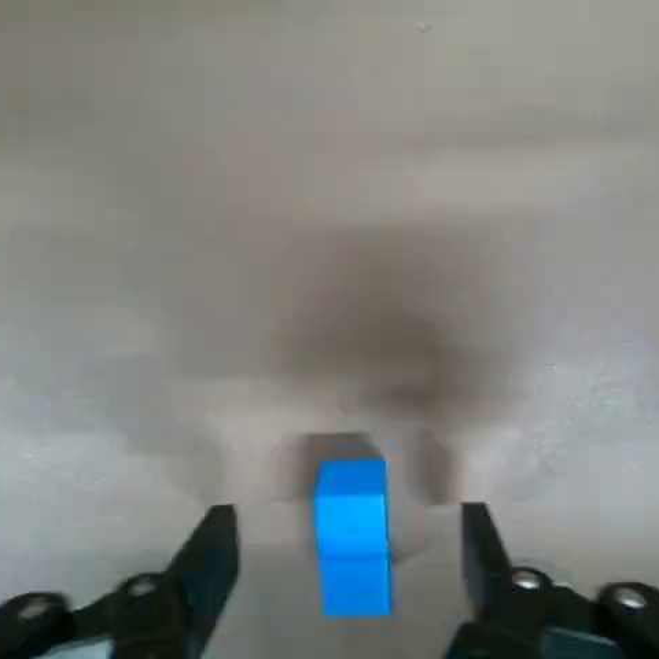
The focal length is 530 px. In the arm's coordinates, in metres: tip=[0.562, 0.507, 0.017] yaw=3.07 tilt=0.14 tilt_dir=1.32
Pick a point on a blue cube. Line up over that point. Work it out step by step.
Blue cube: pixel (354, 542)
Spot straight below the gripper: (352, 518)
Error right in the picture ~ 0.002 m
Error up in the picture ~ 0.004 m
Picture right, in the arm's axes = (cos(yaw), sin(yaw)) = (cos(3.07), sin(3.07)) = (-0.997, 0.072)
Picture up, in the arm's axes = (-sin(yaw), cos(yaw)) = (-0.072, -0.997)
Move = error right * picture right + error up * picture up = 0.002 * (-0.997, 0.072) + 0.004 * (-0.072, -0.997) = (-0.002, -0.004) m
New position = tip + move = (0.562, 0.507) + (-0.002, -0.004) = (0.560, 0.503) m
Distance to move = sqrt((-0.002)**2 + (-0.004)**2) = 0.004 m
Lined up before the move (within 0.02 m)? 0.004 < 0.02, so yes
